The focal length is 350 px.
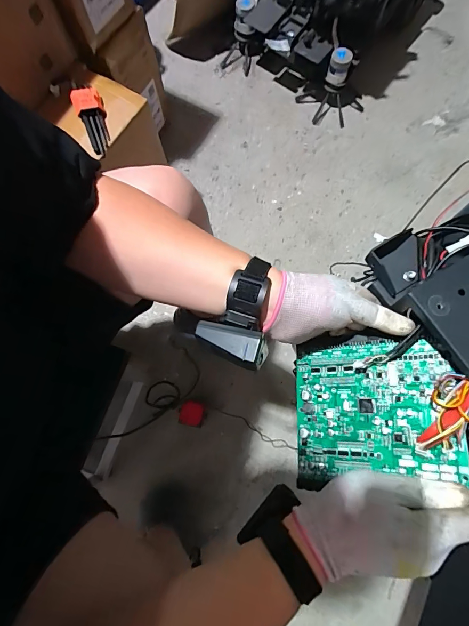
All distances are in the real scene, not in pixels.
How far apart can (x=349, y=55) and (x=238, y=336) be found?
1.044 metres

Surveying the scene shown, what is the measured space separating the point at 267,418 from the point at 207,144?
2.665 ft

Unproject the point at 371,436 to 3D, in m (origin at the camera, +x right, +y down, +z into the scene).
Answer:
(0.134, 0.122, 0.341)

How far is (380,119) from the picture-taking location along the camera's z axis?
110.3cm

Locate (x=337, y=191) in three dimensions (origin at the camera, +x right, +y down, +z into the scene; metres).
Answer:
(0.304, -0.358, 1.021)

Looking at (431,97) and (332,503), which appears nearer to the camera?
(332,503)

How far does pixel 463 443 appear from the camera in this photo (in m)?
0.299

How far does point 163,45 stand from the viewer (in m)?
1.150

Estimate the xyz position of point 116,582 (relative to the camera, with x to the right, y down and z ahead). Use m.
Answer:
(-0.127, 0.289, 0.373)

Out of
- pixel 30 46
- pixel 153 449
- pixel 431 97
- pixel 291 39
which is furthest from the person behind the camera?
pixel 431 97

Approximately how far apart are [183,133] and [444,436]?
1064mm

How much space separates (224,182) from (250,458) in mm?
753

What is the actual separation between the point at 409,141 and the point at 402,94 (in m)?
0.178

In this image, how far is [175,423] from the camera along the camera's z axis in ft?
2.852

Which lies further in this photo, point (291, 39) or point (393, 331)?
point (291, 39)

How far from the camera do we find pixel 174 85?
1.131 meters

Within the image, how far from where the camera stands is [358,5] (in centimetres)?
90.6

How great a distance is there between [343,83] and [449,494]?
1.126 meters

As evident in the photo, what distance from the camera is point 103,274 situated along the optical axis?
0.368 meters

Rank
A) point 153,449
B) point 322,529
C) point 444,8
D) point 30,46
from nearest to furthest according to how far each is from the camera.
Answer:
point 322,529 < point 30,46 < point 153,449 < point 444,8

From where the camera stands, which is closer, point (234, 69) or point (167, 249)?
point (167, 249)

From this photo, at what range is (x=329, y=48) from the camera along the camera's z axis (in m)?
1.007

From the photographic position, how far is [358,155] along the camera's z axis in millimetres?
1050
